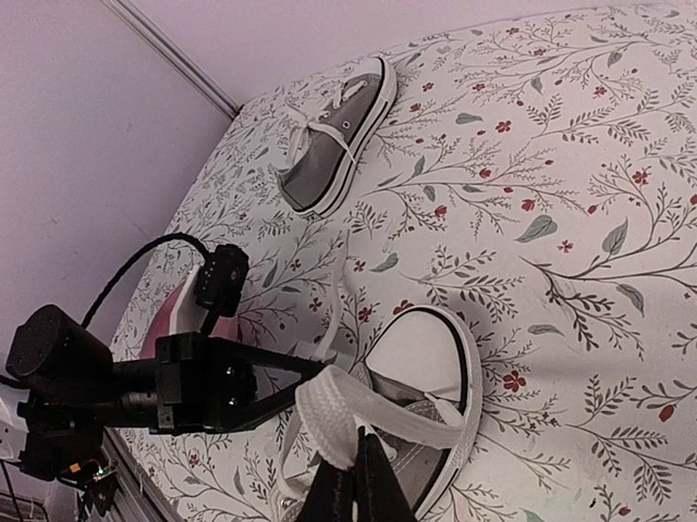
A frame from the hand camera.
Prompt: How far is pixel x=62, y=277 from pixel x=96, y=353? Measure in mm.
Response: 518 millimetres

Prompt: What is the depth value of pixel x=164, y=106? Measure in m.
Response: Its depth is about 0.704 metres.

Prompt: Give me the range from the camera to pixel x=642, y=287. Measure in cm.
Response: Somewhere near 18.7 centimetres.

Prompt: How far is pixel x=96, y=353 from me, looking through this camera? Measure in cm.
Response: I'd estimate 21.3 centimetres.

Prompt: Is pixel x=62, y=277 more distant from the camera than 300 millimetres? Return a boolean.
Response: true

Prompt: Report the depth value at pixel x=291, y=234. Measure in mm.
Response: Maybe 420 millimetres.

